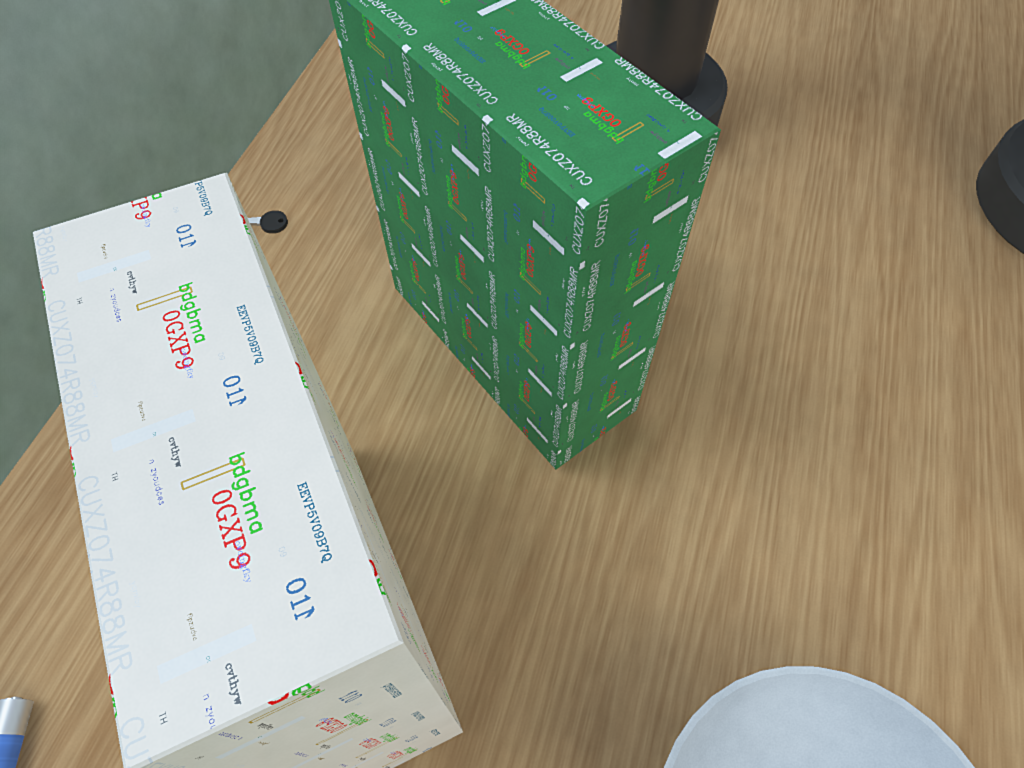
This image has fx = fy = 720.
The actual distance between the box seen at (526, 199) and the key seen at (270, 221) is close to 30cm.
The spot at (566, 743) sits 33cm from the camera.
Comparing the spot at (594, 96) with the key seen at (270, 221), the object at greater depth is the key seen at (270, 221).
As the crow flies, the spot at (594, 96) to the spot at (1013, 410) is 33cm.
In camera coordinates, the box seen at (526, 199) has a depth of 26cm.
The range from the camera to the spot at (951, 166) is 52cm.
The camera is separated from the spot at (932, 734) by 30cm.
